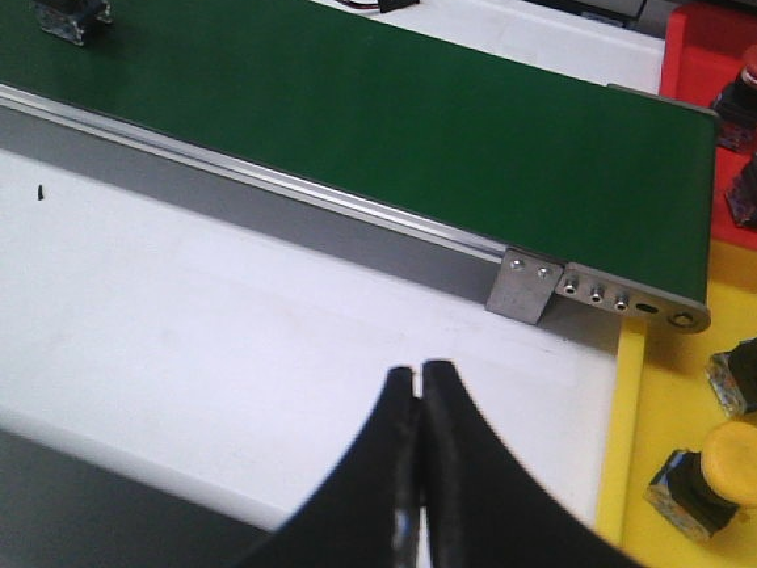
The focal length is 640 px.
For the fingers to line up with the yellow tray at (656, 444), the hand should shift 13 cm right.
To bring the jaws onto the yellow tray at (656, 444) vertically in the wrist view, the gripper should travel 17 cm down.
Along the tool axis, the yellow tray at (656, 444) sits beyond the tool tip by 21 cm.
